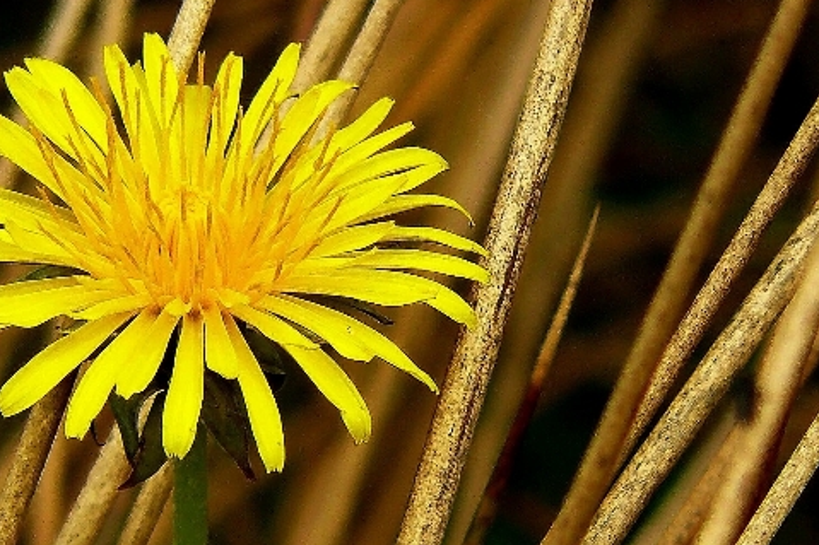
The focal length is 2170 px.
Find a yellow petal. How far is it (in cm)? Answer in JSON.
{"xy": [380, 289], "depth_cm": 14.2}
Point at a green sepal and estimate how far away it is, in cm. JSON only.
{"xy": [228, 421], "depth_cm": 13.8}
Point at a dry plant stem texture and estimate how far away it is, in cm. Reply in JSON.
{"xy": [441, 467], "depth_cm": 14.8}
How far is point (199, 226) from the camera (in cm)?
14.2
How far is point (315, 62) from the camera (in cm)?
16.4
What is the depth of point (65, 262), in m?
0.14
